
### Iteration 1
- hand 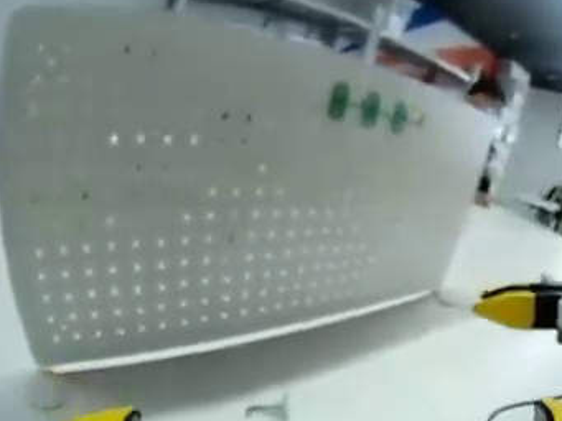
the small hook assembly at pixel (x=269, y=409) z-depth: 335 mm
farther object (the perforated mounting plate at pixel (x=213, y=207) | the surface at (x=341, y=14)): the surface at (x=341, y=14)
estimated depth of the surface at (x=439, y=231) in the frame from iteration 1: 579 mm
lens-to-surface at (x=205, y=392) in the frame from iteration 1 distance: 345 mm

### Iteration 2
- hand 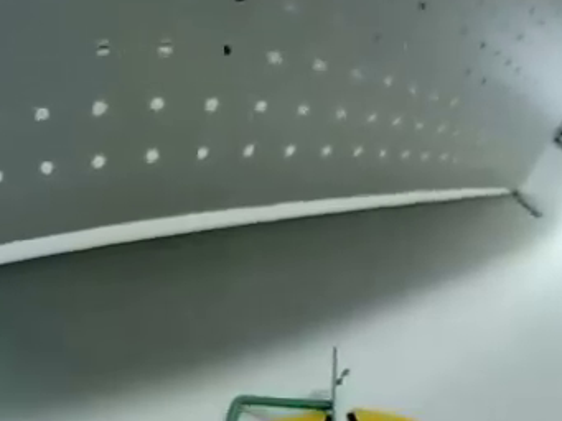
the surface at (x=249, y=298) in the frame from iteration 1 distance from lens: 421 mm
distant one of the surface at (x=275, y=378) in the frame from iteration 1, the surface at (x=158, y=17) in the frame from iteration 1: the surface at (x=275, y=378) in the frame from iteration 1
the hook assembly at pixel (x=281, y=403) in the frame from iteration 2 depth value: 127 mm
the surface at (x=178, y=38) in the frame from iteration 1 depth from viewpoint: 276 mm
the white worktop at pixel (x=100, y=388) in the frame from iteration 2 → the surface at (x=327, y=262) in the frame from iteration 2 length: 142 mm
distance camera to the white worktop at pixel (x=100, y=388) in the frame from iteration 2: 112 mm
